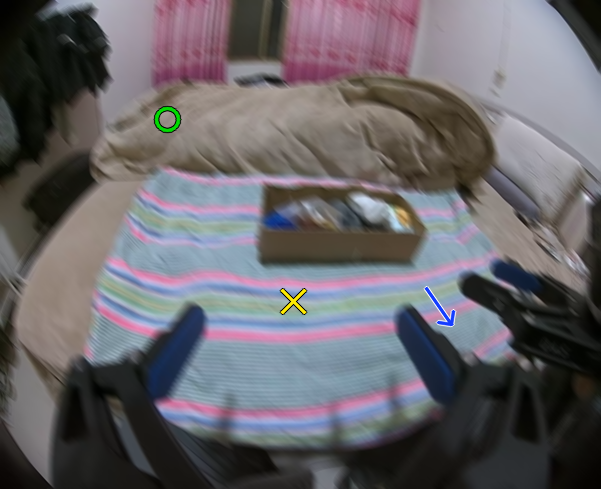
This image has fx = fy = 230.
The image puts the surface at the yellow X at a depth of 286 millimetres.
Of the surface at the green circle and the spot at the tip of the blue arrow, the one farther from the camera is the surface at the green circle.
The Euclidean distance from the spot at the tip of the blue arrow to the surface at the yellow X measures 247 millimetres.
